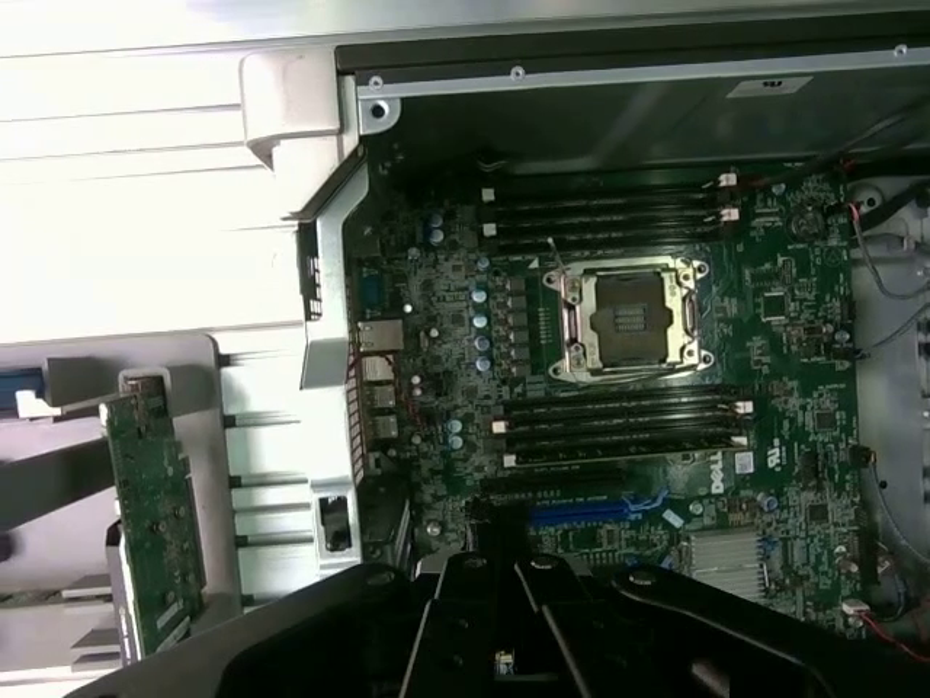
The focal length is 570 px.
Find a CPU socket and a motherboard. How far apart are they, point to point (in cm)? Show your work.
CPU socket: at (628, 309), depth ≈ 34.8 cm
Motherboard: at (612, 356), depth ≈ 34.9 cm
Offset in the image plane ≈ 3.1 cm
Depth offset = 34.9 - 34.8 = 0.1 cm
Distance = sqrt(offset in the image plane^2 + depth offset^2) = sqrt(3.1^2 + 0.1^2) = 3.1 cm
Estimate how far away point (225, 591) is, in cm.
36.9
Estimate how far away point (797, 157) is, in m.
0.342
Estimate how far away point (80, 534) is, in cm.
36.4
